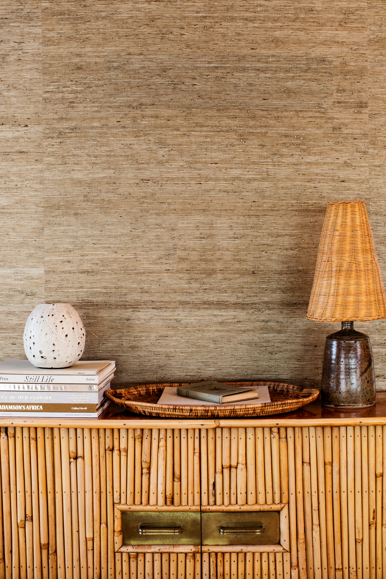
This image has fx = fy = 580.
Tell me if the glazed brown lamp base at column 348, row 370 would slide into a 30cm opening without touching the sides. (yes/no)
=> yes
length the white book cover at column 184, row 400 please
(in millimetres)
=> roughly 305mm
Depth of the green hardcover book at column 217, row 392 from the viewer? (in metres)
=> roughly 1.550m
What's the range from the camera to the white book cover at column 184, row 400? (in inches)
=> roughly 60.9in
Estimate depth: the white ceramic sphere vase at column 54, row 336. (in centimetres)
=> roughly 153.2cm
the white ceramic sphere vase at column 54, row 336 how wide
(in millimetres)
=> roughly 163mm
